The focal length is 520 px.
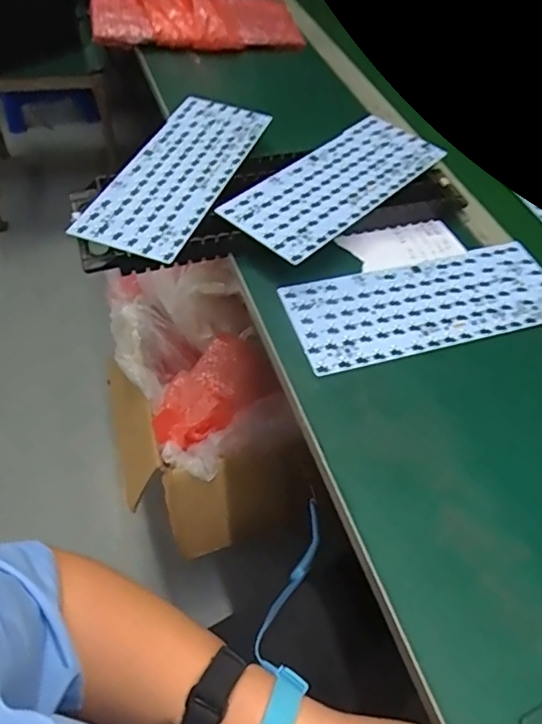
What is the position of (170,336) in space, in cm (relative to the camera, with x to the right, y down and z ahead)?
(-19.8, -4.9, 103.1)

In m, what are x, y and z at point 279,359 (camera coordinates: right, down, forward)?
(0.009, -0.002, 0.516)

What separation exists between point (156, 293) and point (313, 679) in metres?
0.720

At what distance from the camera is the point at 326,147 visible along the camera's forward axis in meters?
0.680

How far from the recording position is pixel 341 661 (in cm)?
46.8

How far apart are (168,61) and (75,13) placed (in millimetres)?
843

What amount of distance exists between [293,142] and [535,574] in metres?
0.654

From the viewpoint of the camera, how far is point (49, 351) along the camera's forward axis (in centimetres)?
151.8

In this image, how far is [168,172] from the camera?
2.056ft

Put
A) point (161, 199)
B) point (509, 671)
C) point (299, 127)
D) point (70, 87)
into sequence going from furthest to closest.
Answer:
1. point (70, 87)
2. point (299, 127)
3. point (161, 199)
4. point (509, 671)

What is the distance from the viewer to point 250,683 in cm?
33.7

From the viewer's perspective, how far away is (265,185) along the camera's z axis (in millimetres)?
622

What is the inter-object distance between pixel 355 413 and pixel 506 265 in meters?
0.286

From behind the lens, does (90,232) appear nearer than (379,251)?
Yes

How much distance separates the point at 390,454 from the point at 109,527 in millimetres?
953

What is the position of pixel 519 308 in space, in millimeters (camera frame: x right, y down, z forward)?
(274, -59, 577)

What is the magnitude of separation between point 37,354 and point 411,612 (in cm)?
138.8

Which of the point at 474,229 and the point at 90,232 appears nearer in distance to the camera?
the point at 90,232

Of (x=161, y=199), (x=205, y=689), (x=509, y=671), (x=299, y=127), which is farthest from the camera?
(x=299, y=127)

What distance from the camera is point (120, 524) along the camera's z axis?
1.222 m

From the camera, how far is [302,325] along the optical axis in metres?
0.537

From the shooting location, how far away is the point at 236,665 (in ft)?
1.124

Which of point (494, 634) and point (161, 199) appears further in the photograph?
point (161, 199)
